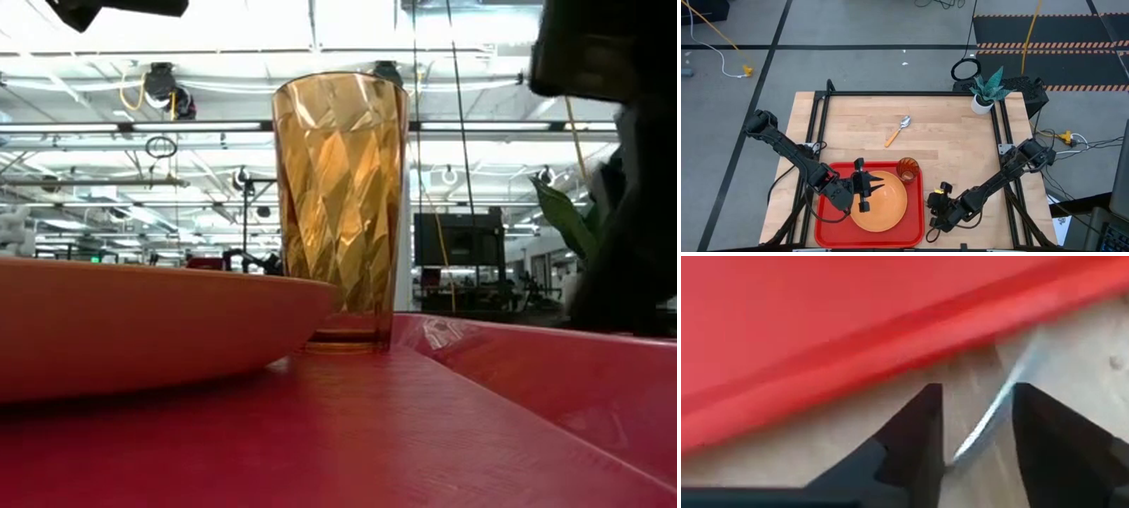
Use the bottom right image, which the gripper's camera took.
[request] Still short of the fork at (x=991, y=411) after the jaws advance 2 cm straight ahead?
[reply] no
